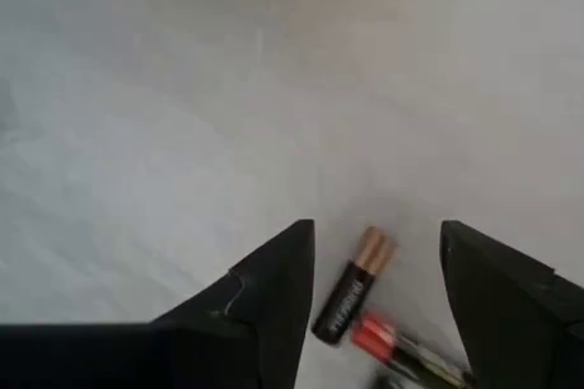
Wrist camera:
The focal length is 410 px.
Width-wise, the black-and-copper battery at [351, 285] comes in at 1.3 centimetres.
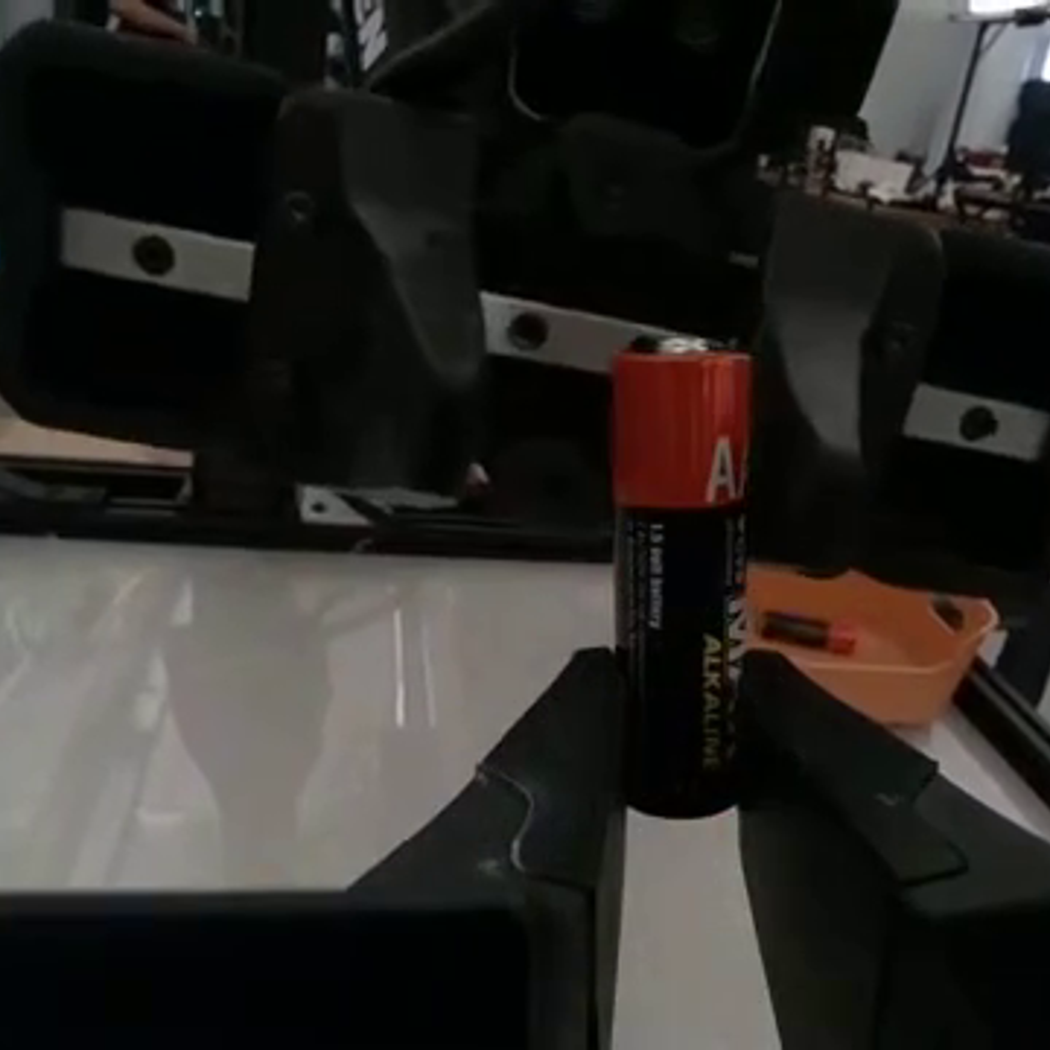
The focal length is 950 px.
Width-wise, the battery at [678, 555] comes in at 1.3 centimetres.
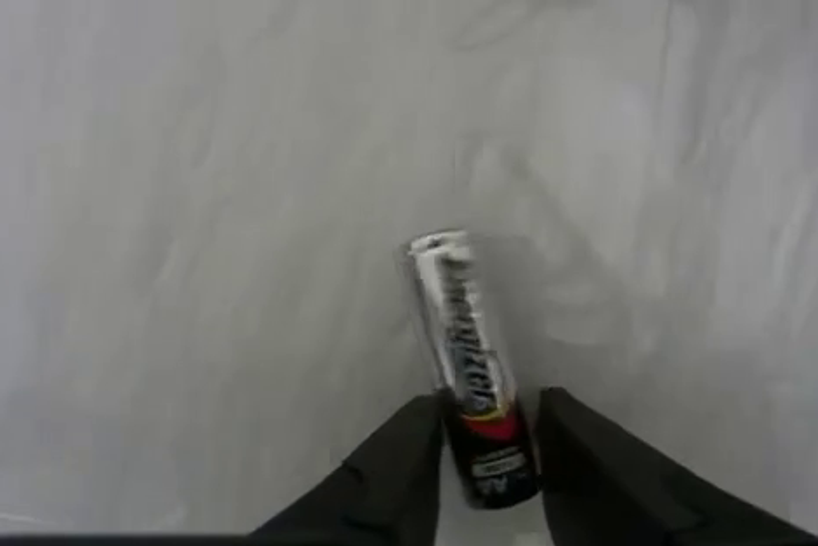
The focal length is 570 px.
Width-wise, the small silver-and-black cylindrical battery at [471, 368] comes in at 1.2 centimetres.
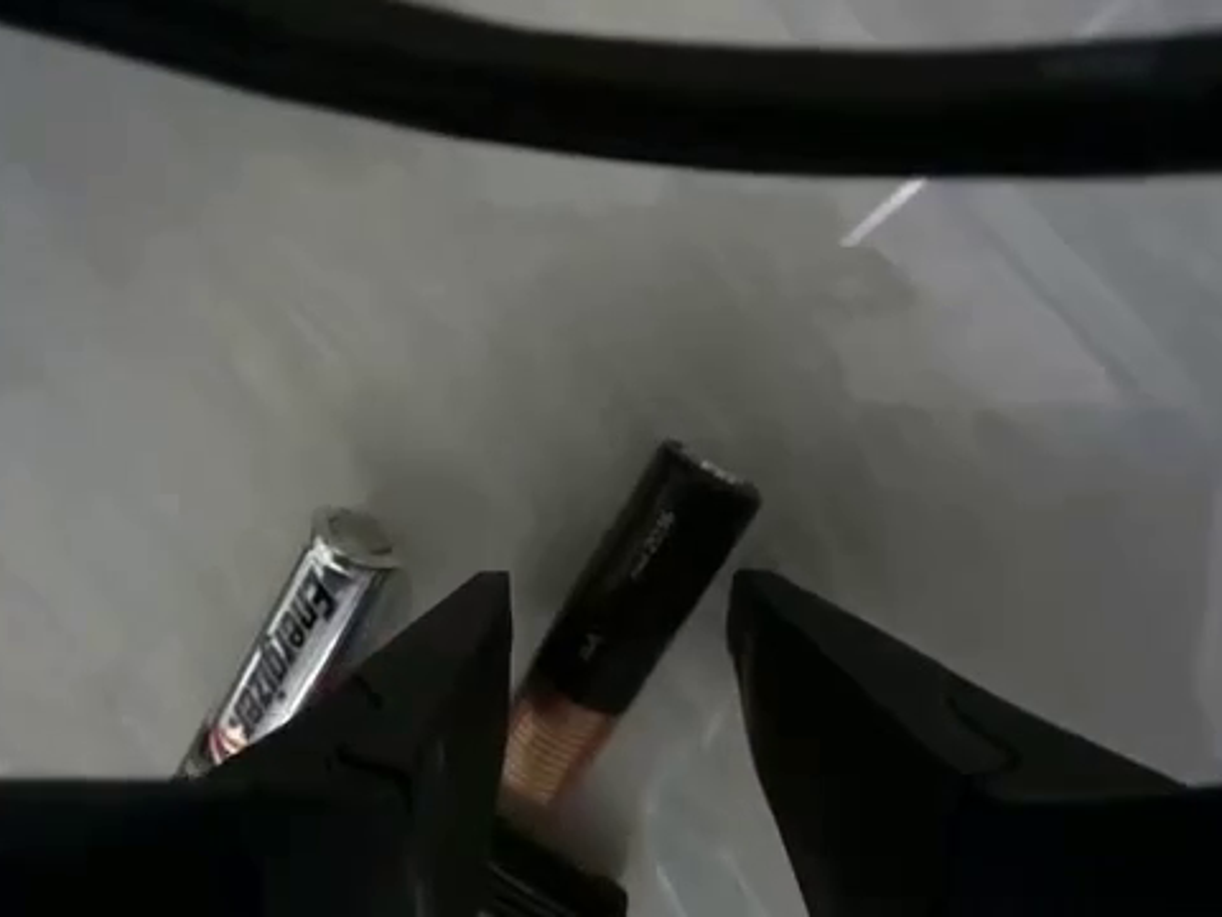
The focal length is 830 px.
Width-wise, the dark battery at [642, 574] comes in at 1.3 centimetres.
